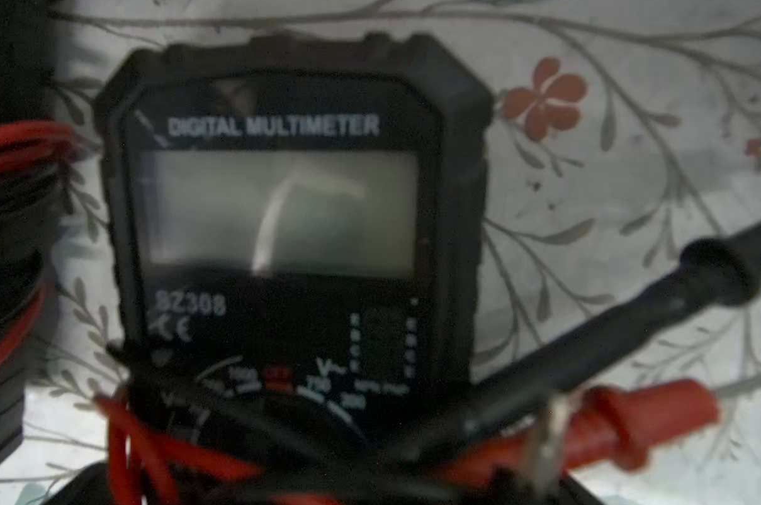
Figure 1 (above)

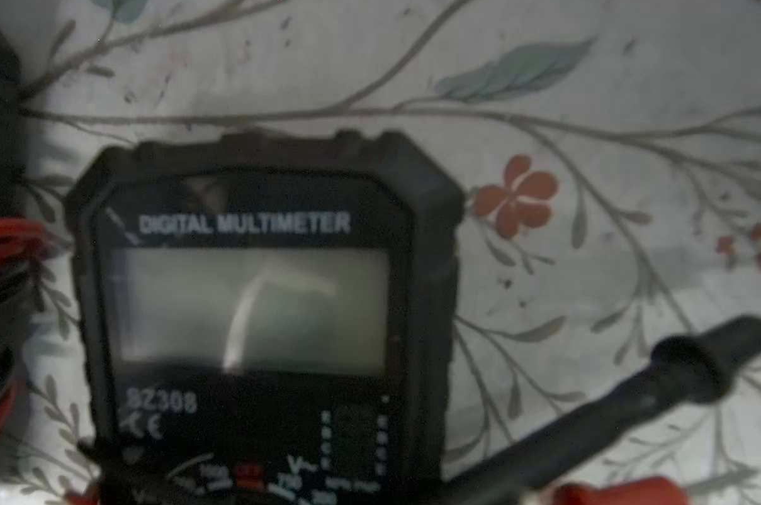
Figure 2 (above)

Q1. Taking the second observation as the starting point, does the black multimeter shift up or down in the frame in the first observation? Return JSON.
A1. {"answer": "up"}

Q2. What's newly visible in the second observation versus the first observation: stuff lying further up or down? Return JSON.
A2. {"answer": "up"}

